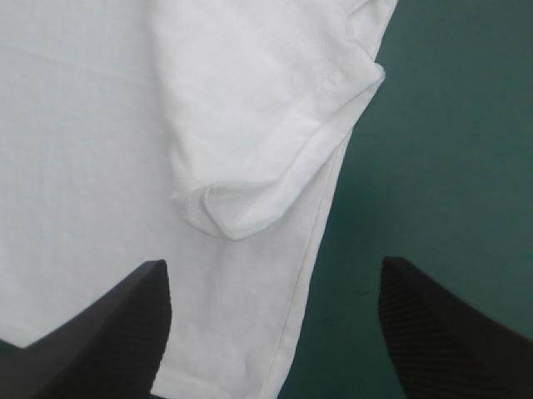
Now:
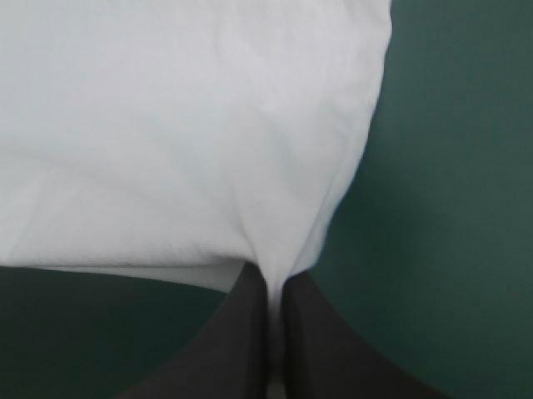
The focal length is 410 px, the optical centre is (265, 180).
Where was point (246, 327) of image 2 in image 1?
on the gripper
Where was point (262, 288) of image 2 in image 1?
on the gripper
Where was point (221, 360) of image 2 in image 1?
on the gripper
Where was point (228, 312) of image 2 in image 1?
on the gripper
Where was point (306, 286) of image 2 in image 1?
on the gripper
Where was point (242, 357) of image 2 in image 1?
on the gripper
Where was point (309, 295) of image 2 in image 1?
on the gripper
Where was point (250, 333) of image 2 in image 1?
on the gripper
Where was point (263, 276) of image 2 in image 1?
on the gripper
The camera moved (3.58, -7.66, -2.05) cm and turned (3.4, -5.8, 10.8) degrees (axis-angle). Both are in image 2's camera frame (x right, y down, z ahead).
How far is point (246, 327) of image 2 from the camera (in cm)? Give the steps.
In image 1: it moves with the camera, so can't triangulate
Depth by eye: about 8.3 cm
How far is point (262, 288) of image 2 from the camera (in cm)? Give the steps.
In image 1: it moves with the camera, so can't triangulate
Depth by eye: about 10.2 cm
